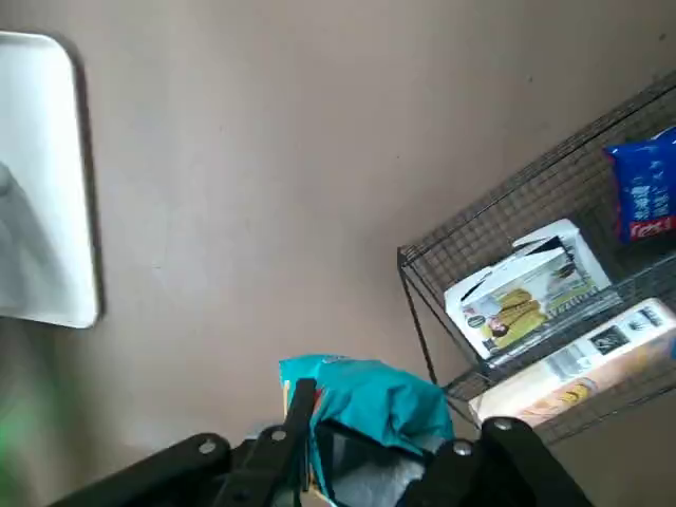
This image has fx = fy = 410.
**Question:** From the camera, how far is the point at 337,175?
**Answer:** 48.0 cm from the camera.

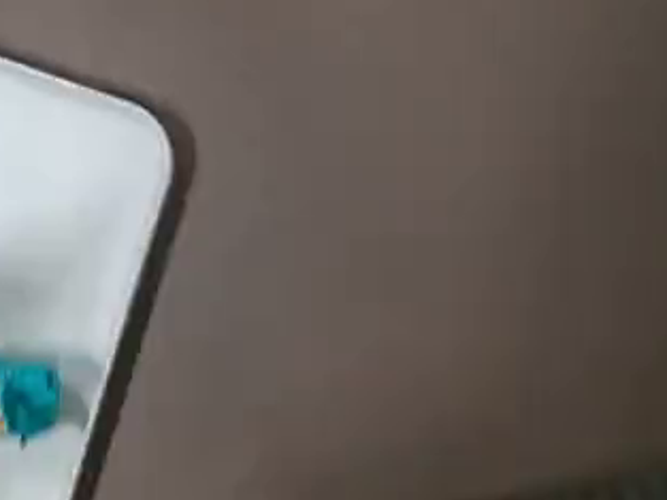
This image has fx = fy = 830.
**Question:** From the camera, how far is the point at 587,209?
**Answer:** 41.9 cm from the camera.

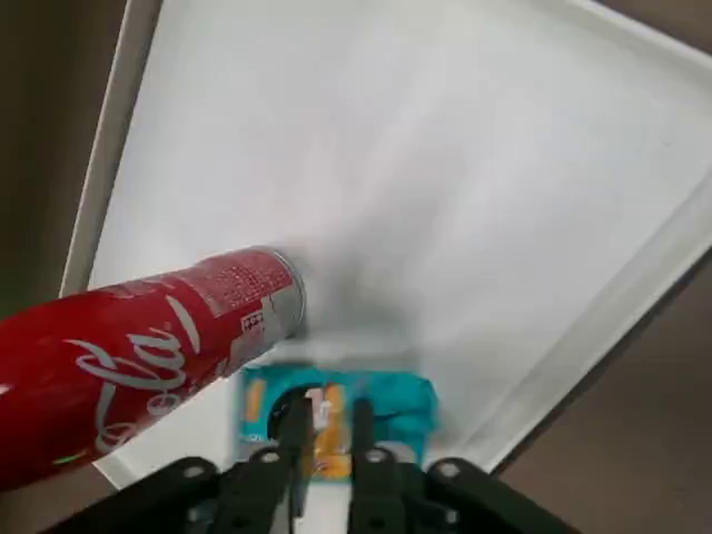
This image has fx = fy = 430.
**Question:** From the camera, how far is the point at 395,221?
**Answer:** 19.5 cm from the camera.

